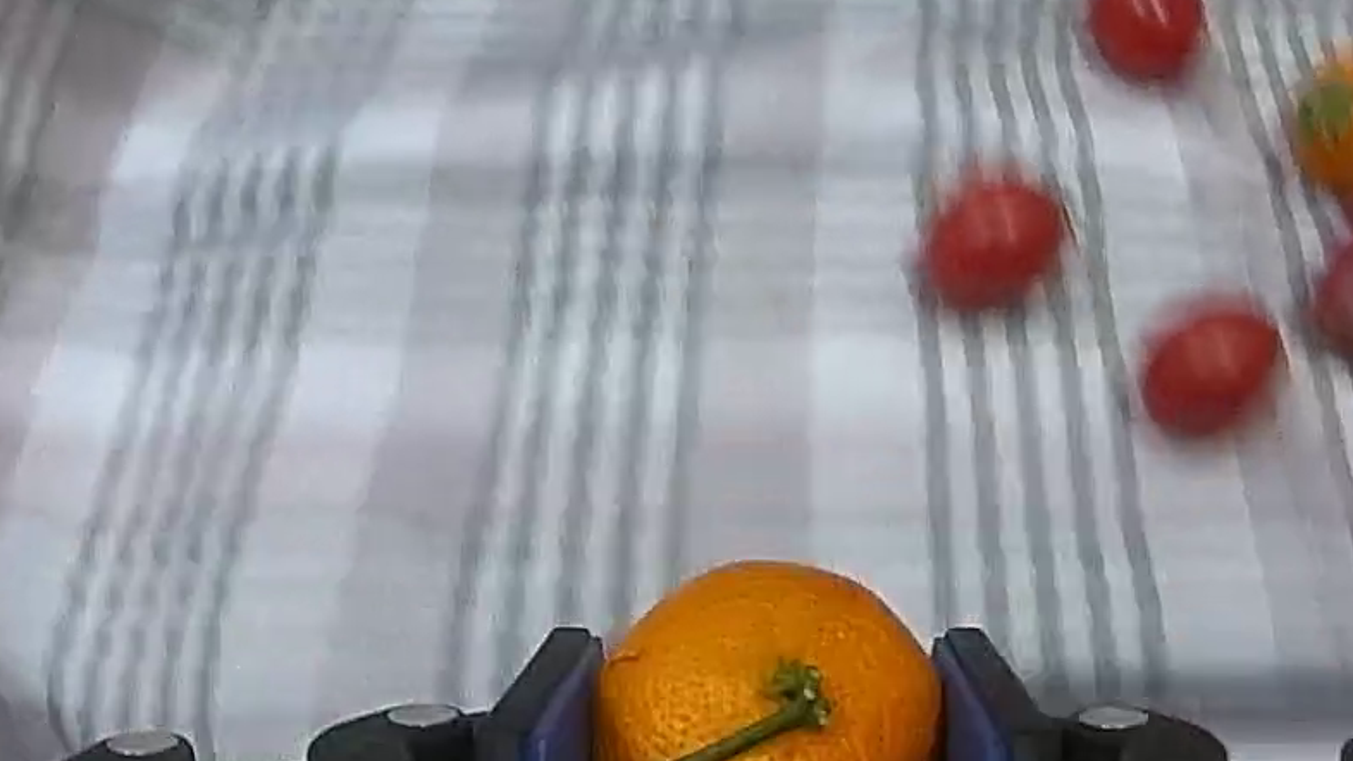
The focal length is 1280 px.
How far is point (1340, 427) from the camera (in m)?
0.291
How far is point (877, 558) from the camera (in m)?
0.271
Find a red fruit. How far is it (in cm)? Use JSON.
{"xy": [997, 228], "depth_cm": 29.0}
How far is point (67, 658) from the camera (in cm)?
25.8
